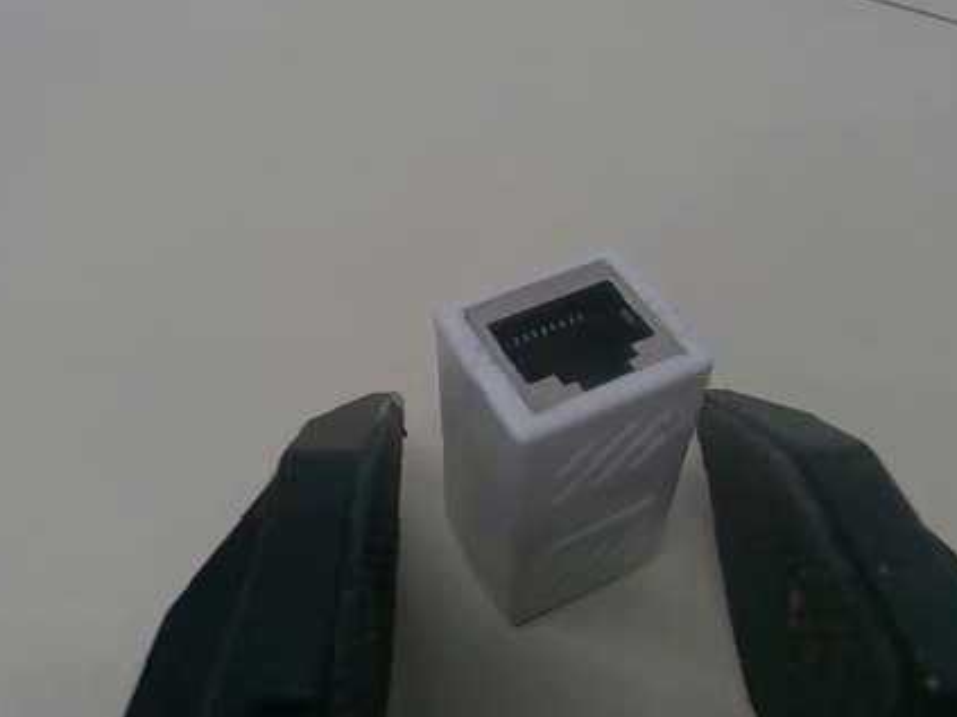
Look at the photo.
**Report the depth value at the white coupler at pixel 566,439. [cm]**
I'd say 7.7 centimetres.

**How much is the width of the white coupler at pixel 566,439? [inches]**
About 1.2 inches, judging by the image.

